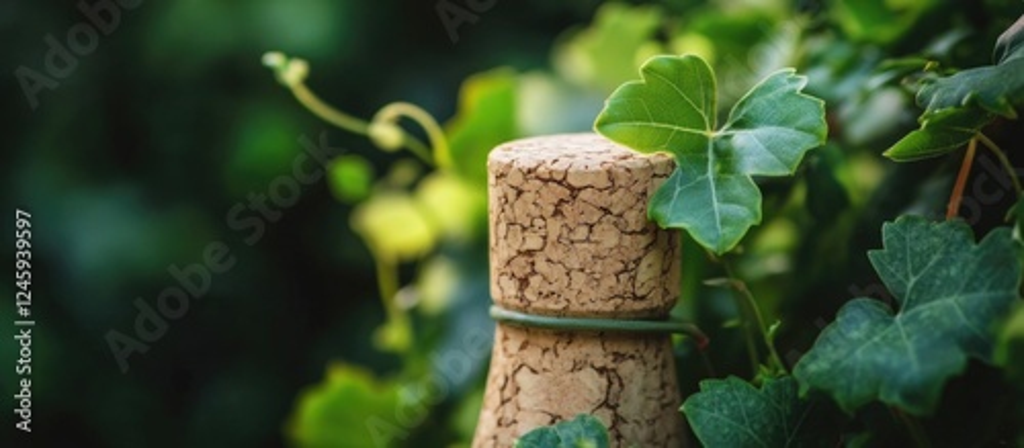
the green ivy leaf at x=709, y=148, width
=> The green ivy leaf at x=709, y=148 has a width of 31 mm.
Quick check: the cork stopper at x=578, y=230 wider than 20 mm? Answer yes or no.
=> yes
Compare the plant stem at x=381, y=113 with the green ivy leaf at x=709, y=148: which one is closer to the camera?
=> When the plant stem at x=381, y=113 and the green ivy leaf at x=709, y=148 are compared by distance to the camera, the closer is the green ivy leaf.
